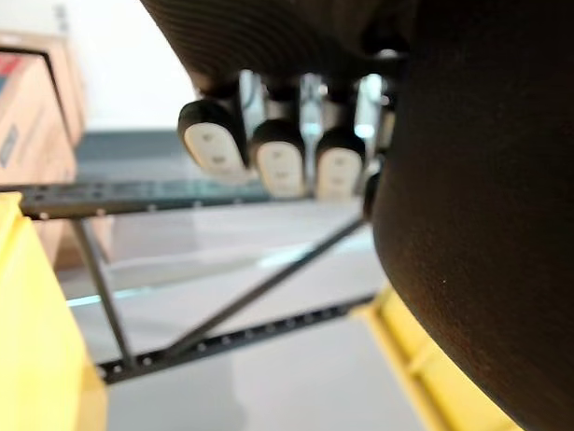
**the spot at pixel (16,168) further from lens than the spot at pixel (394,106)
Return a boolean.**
True

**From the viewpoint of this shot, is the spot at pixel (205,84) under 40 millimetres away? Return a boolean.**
False

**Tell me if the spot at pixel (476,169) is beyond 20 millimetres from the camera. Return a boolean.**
True

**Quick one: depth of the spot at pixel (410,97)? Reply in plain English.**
The depth is 60 millimetres.

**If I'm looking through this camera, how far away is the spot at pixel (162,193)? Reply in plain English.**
The depth is 402 millimetres.

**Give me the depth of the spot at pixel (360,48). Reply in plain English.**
Around 63 millimetres.

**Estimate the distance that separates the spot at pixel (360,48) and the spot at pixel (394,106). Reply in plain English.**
About 23 millimetres apart.

